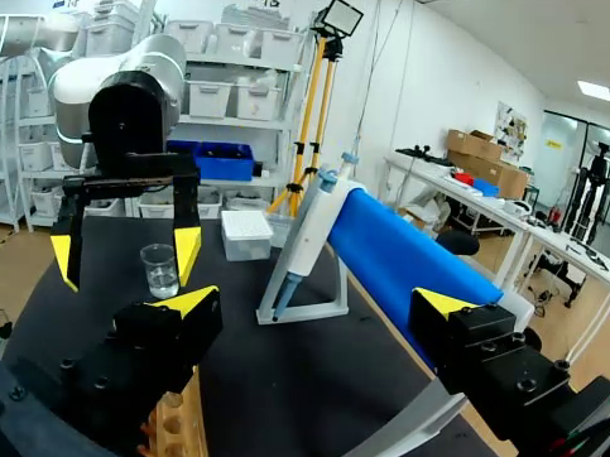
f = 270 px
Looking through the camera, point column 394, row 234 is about 0.7 feet away.
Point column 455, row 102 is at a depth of 8.8 feet.
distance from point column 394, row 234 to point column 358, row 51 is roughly 8.4 feet
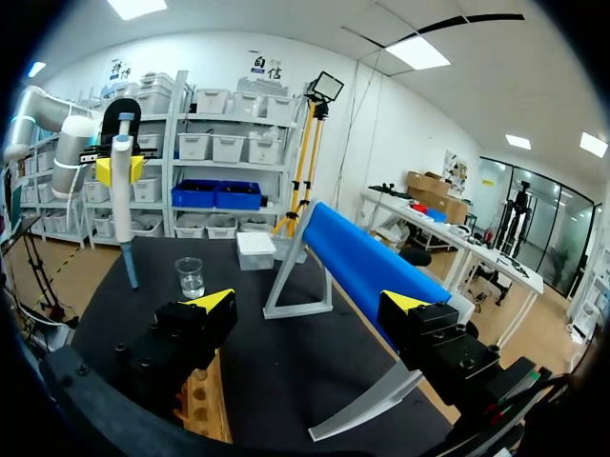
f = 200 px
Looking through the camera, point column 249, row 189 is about 6.7 feet away.
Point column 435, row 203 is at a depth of 8.6 feet.
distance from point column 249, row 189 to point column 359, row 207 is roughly 5.3 feet
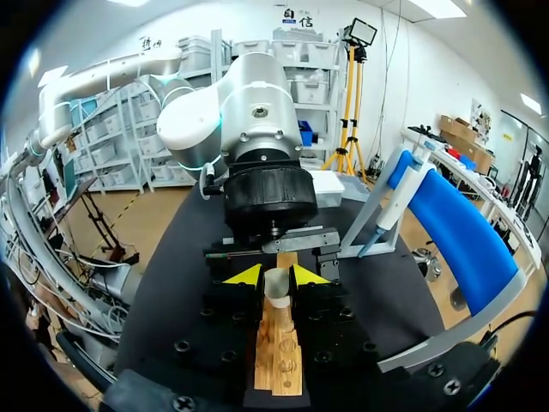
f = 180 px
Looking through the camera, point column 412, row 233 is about 4.7 feet away.
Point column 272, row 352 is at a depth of 0.7 feet.
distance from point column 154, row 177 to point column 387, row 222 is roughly 9.0 feet
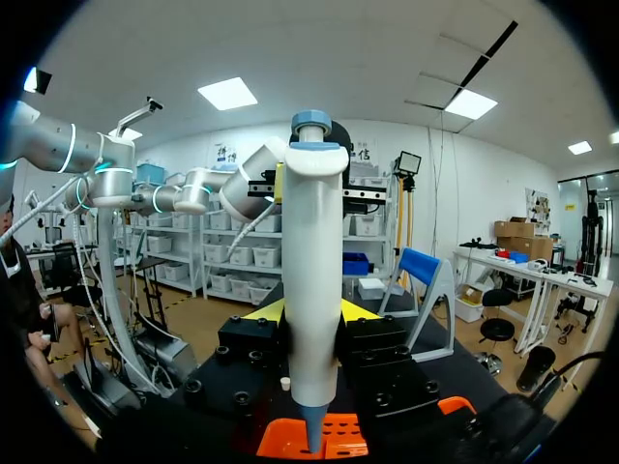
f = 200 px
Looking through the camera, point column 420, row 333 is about 1.7 feet away.
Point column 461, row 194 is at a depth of 8.3 feet.
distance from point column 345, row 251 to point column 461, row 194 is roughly 6.7 feet
